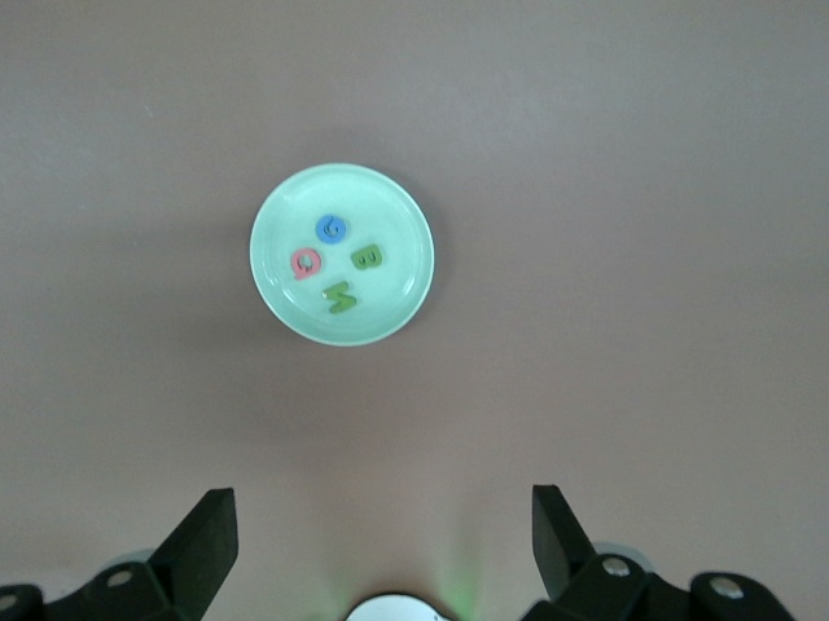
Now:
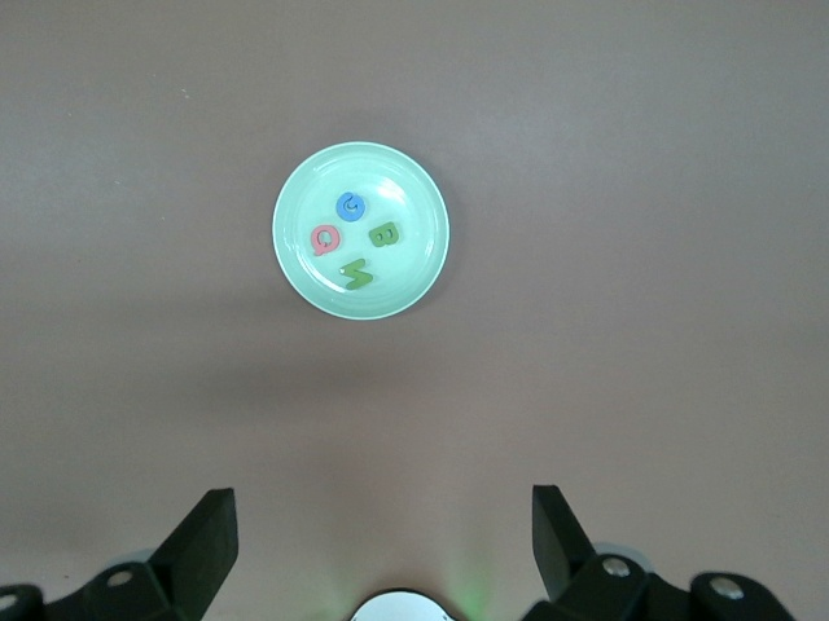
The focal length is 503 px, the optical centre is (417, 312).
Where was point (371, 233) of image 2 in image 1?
[353, 256]
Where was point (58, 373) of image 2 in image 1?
[38, 400]
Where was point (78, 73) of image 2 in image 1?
[28, 89]
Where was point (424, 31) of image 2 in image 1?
[403, 40]
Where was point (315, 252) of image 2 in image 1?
[295, 277]
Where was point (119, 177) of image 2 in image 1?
[84, 202]
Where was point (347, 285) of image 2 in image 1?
[331, 309]
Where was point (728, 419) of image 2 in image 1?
[713, 429]
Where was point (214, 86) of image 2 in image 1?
[179, 102]
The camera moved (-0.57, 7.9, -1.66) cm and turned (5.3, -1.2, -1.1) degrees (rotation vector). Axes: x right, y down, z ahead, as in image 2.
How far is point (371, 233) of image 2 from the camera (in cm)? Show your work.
Same point in image 1: (353, 256)
Lens distortion: small
Corrected for the turn = (353, 256) rotated by (-5.3, 1.2, 1.1) degrees = (365, 302)
Disparity in y = 302 - 233 = 69 px
Pixels from centre = 302 - 312 = -10 px
Depth = (focal length * move down - pixels from centre * move ahead) / disparity = (503 * 7.9 - (-10) * (-1.66)) / 69 = (3973.7 - 16.6) / 69 = 3957.1 / 69 = 57.3 cm
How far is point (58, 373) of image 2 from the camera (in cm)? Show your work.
Same point in image 1: (38, 400)
Lens distortion: small
Corrected for the turn = (38, 400) rotated by (-5.3, 1.2, 1.1) degrees = (45, 440)
Disparity in y = 440 - 373 = 67 px
Pixels from centre = 440 - 312 = 128 px
Depth = (focal length * move down - pixels from centre * move ahead) / disparity = (503 * 7.9 - 128 * (-1.66)) / 67 = (3973.7 - (-212.48)) / 67 = 4186.18 / 67 = 62.5 cm
